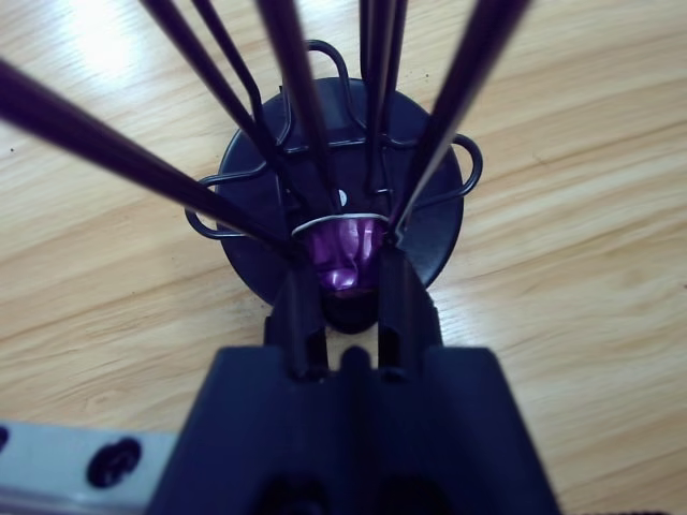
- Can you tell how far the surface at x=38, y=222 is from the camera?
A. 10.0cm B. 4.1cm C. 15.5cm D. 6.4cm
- C. 15.5cm
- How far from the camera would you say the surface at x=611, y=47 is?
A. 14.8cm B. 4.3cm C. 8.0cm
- A. 14.8cm
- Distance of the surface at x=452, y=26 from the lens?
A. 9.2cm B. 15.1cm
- B. 15.1cm
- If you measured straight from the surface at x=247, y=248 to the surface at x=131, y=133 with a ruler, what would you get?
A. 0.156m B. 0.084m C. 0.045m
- B. 0.084m
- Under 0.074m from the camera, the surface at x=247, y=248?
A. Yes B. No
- B. No
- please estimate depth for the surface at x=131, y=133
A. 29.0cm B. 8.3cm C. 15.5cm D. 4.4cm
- C. 15.5cm
